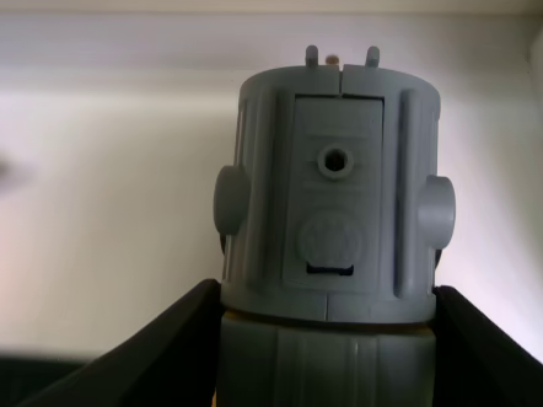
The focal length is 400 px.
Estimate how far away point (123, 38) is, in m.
0.237
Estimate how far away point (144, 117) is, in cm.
21.4
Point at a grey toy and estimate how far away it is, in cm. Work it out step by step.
Pixel: (334, 204)
Edge pixels: (216, 226), (452, 225)
Size in the image = √((452 - 216)² + (226 - 225)²) = 236 px
Actual size ≈ 4.8 cm
Distance from the camera = focal length × actual size / size in the image = 400 × 4.8 / 236 = 8.1 cm
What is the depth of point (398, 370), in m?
0.068
